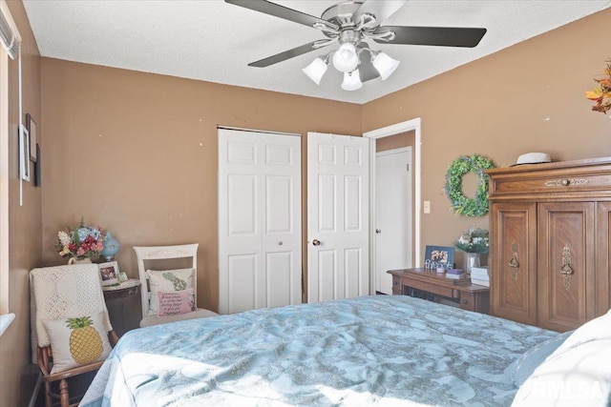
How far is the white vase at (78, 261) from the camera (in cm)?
292.8
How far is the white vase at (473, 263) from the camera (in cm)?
299.7
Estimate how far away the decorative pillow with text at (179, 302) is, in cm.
305.5
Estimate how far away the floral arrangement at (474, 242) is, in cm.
295.1
